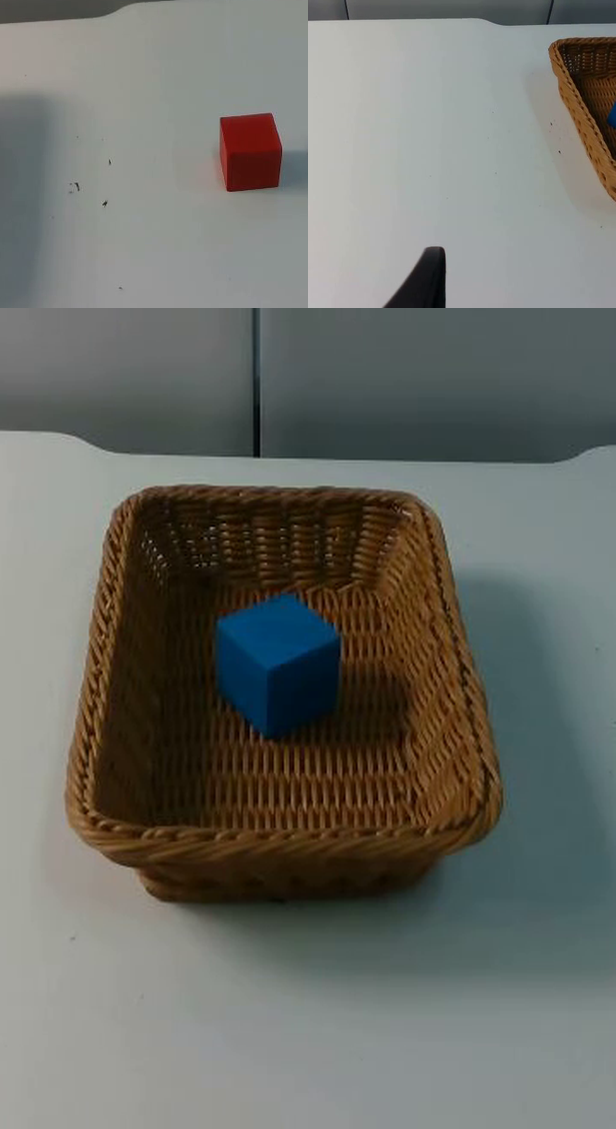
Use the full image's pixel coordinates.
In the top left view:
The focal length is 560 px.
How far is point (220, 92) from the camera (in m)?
0.609
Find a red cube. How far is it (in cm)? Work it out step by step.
Location: (250, 151)
Opposite edges: (248, 115), (254, 189)
Size in pixels = √((254 − 248)² + (189 − 115)²) = 74 px
Actual size ≈ 6.6 cm
Depth = focal length × actual size ÷ size in pixels = 560 × 6.6 ÷ 74 = 49.9 cm
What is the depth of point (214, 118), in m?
0.580
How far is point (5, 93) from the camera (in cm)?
62.5
